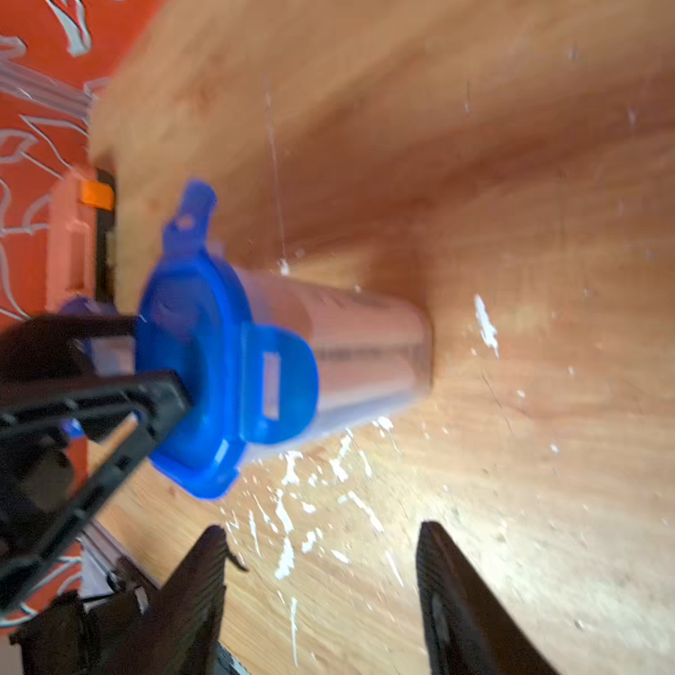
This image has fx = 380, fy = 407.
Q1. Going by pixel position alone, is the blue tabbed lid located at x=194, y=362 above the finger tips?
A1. Yes.

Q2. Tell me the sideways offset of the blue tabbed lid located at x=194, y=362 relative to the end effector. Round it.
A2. Left: 0.05 m.

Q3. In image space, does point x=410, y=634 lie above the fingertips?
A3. No.

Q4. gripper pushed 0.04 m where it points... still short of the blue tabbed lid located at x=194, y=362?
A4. Yes.

